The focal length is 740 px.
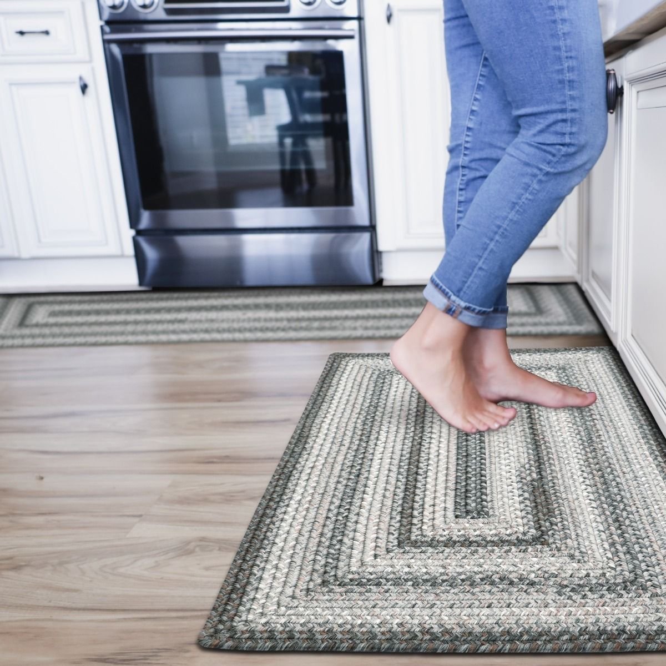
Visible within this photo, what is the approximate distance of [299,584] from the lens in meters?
0.77

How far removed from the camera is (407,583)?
0.76 metres

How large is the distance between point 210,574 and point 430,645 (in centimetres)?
26

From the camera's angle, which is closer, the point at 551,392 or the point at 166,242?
the point at 551,392

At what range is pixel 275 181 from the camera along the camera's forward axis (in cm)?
194

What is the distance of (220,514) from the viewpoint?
3.08 feet

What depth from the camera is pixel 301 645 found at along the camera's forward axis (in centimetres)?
69

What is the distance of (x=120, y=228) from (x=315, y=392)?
1.03m

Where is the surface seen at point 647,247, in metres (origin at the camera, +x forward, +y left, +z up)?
(1.04, -0.44, 0.12)

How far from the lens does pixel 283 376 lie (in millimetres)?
1412

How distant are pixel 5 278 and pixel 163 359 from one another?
2.99ft

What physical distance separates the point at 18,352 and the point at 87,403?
16.7 inches

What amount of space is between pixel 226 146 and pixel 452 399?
3.72ft

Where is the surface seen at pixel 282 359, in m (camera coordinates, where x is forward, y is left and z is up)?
(1.51, 0.10, -0.05)

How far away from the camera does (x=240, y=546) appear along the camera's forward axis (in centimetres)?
85

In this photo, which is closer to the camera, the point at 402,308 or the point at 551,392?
the point at 551,392

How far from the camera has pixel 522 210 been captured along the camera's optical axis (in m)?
0.96

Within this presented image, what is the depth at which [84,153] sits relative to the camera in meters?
2.01

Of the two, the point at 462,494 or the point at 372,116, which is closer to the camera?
the point at 462,494

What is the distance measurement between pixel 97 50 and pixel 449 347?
138 centimetres

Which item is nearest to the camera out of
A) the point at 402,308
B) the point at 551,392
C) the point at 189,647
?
the point at 189,647

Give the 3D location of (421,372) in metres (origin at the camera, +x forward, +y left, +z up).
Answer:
(1.07, -0.13, -0.06)

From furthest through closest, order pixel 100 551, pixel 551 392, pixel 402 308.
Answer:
pixel 402 308, pixel 551 392, pixel 100 551
